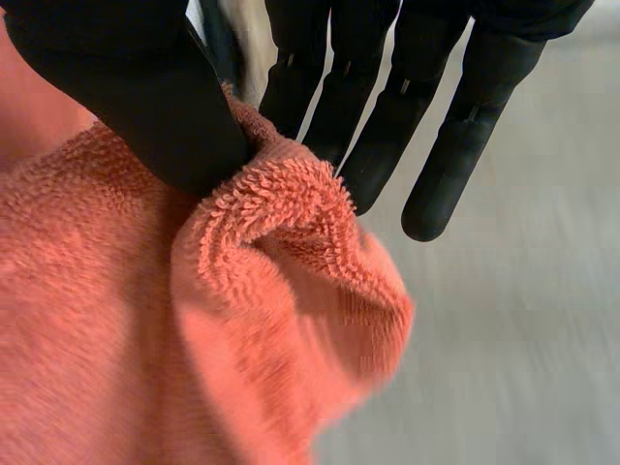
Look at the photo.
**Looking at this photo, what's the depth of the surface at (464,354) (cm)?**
53.7 centimeters or so.

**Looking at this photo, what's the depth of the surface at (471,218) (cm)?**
I'd estimate 62.7 centimeters.

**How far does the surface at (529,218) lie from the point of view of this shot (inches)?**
23.9 inches from the camera.

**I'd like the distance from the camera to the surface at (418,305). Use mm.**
Approximately 581 millimeters.

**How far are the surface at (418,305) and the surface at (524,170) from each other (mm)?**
My estimate is 305 millimeters.

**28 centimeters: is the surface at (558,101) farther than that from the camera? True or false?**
true

